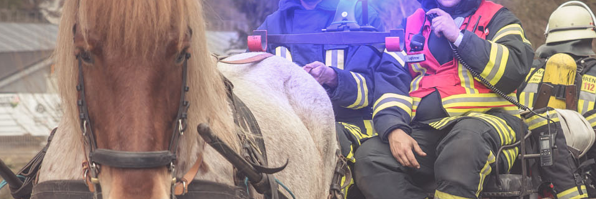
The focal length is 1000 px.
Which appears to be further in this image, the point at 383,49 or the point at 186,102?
the point at 383,49

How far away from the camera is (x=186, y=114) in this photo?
9.47ft

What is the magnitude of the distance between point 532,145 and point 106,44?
2.54 metres

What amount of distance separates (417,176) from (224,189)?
1718mm

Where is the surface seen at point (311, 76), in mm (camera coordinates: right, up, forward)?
(62, 100, 4442)

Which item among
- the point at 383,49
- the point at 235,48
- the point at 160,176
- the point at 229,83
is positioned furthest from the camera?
the point at 235,48

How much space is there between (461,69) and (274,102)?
1040 mm

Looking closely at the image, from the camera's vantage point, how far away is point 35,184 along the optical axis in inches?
128

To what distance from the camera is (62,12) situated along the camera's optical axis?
2966 mm

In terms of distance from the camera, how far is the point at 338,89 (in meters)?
4.72

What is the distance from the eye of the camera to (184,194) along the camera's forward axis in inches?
115

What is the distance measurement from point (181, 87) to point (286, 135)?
0.97 m

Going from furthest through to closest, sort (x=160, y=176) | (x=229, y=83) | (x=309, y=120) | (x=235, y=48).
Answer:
(x=235, y=48)
(x=309, y=120)
(x=229, y=83)
(x=160, y=176)

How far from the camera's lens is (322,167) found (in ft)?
13.8

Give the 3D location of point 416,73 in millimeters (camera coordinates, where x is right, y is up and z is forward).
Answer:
(595, 131, 5008)

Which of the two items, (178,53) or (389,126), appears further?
(389,126)

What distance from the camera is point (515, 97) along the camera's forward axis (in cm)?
508

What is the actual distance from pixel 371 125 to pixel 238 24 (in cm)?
1617

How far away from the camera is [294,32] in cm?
498

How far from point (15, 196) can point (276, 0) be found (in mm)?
15619

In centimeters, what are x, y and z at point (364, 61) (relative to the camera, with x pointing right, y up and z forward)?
(32, 18, 485)

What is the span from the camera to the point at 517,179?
175 inches

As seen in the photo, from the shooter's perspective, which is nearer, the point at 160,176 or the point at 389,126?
the point at 160,176
